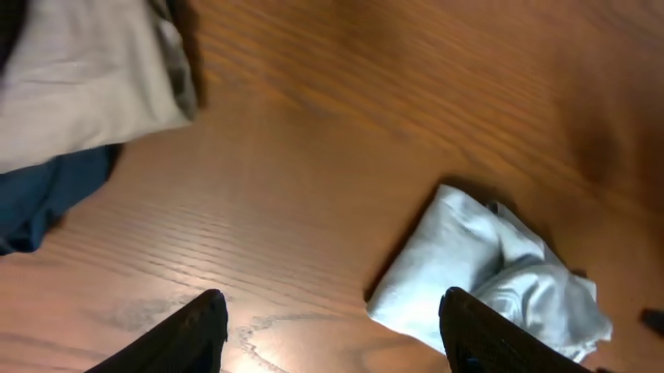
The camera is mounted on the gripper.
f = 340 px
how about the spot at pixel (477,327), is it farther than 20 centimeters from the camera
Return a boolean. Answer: False
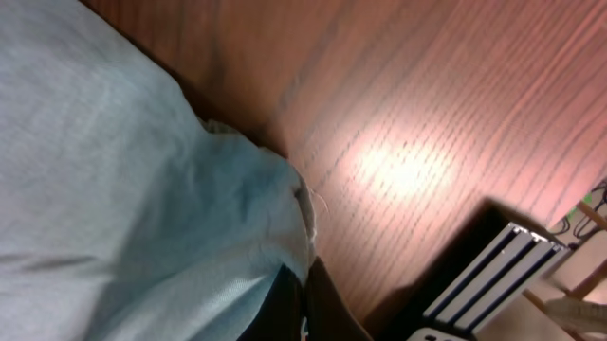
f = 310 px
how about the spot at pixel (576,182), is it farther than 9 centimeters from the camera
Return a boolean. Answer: True
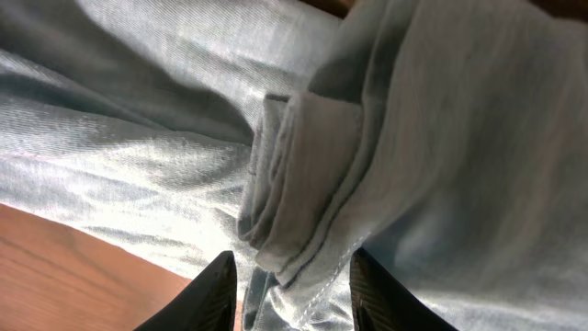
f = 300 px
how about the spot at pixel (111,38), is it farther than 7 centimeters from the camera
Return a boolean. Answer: True
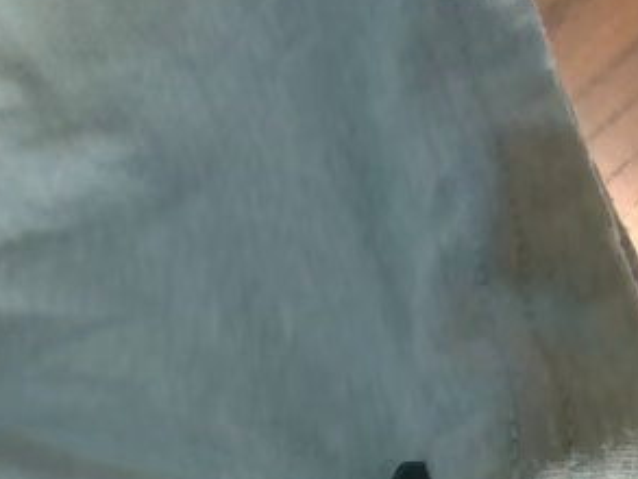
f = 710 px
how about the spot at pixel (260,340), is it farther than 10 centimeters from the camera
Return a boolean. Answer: True
